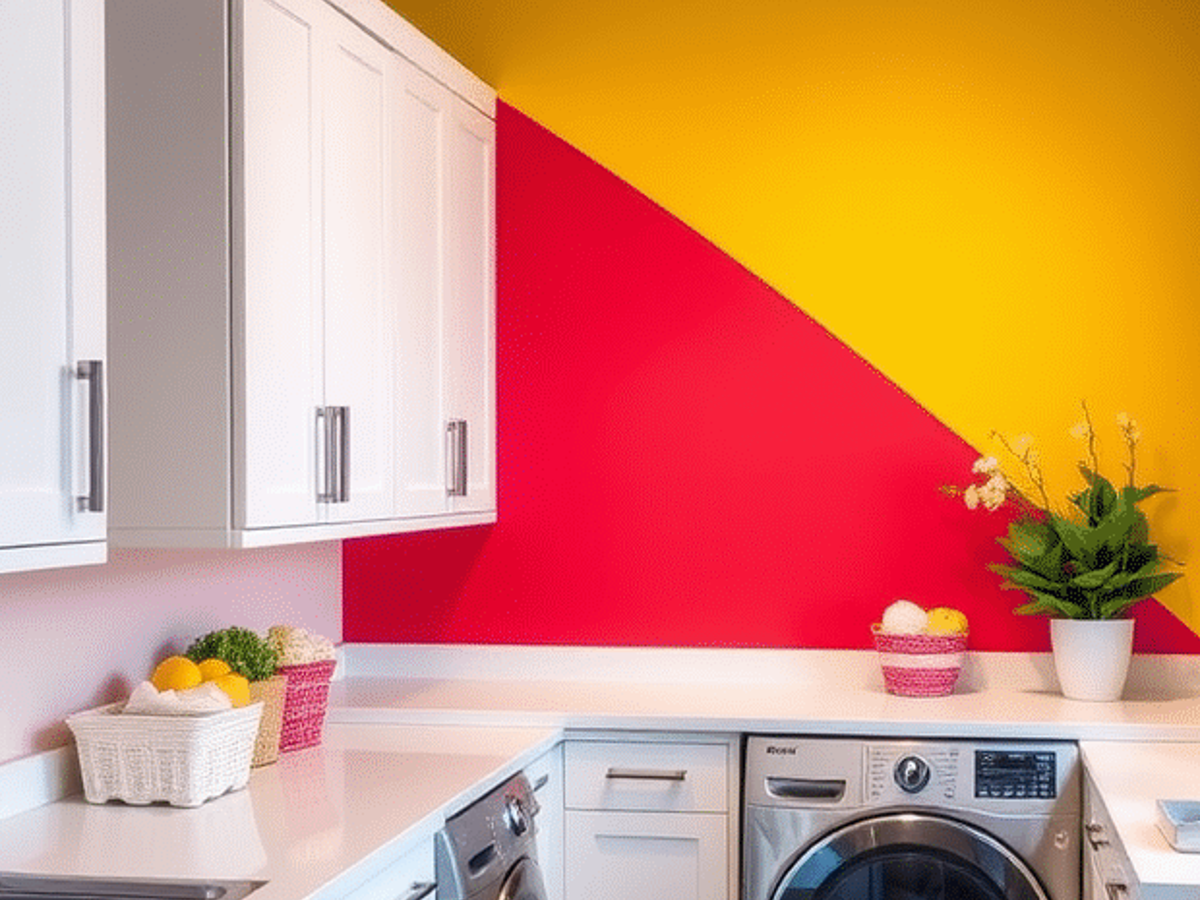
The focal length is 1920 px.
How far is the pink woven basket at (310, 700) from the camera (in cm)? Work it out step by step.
Edges: (306, 661), (308, 748)
Real size ≈ 16.0 cm
Size in the image = √((308 − 306)² + (748 − 661)²) = 87 px
Distance from the camera = focal length × real size ÷ size in the image = 1920 × 16.0 ÷ 87 = 353.1 cm
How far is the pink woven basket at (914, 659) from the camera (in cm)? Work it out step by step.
Edges: (876, 646), (966, 646)
Real size ≈ 18.5 cm
Size in the image = 966 − 876 = 90 px
Distance from the camera = focal length × real size ÷ size in the image = 1920 × 18.5 ÷ 90 = 394.7 cm
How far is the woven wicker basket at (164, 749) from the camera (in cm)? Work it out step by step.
Edges: (67, 724), (260, 717)
Real size ≈ 29.6 cm
Size in the image = √((260 − 67)² + (724 − 717)²) = 193 px
Distance from the camera = focal length × real size ÷ size in the image = 1920 × 29.6 ÷ 193 = 294.5 cm
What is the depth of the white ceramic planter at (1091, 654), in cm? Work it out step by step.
Edges: (1052, 657), (1131, 657)
Real size ≈ 16.5 cm
Size in the image = 1131 − 1052 = 79 px
Distance from the camera = focal length × real size ÷ size in the image = 1920 × 16.5 ÷ 79 = 401.0 cm
